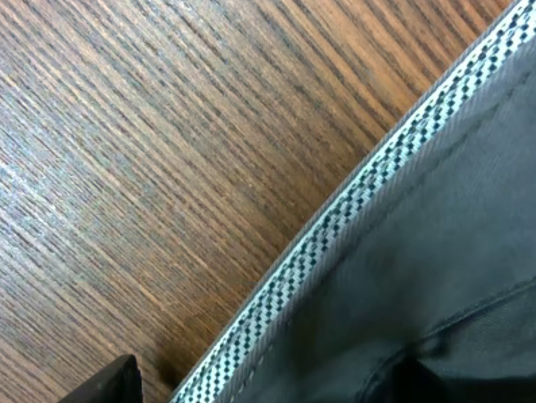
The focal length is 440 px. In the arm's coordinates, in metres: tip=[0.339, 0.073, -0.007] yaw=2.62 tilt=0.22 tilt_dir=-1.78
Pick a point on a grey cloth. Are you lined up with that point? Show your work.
Grey cloth: pixel (512, 268)
Going straight down, the gripper lands at: (268, 378)
Gap right in the image ≈ 0.050 m
Gap up in the image ≈ 0.026 m
Image right, in the arm's axes = (cos(yaw), sin(yaw)) = (cos(2.62), sin(2.62)) = (-0.867, 0.498)
Image up, in the arm's axes = (-sin(yaw), cos(yaw)) = (-0.498, -0.867)
Move = gap right * image right + gap up * image up = 0.050 * (-0.867, 0.498) + 0.026 * (-0.498, -0.867) = (-0.056, 0.002) m
Goal = tip + move = (0.339, 0.073) + (-0.056, 0.002) = (0.283, 0.075) m
Length of the move = sqrt((-0.056)^2 + 0.002^2) = 0.056 m
Lined up (within 0.02 m)? 0.056 >= 0.02, so no
